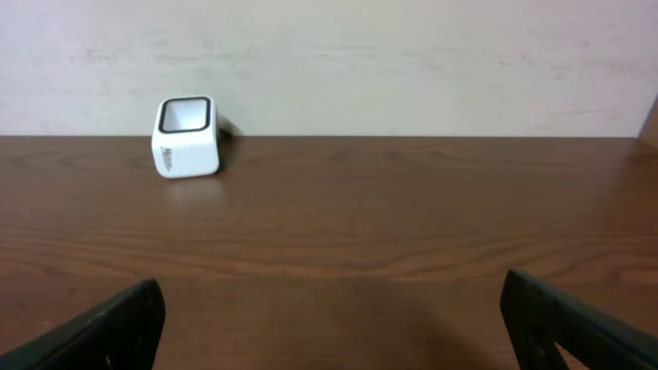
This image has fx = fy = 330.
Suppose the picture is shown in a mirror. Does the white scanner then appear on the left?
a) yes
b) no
b)

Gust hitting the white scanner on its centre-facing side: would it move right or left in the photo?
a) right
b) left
b)

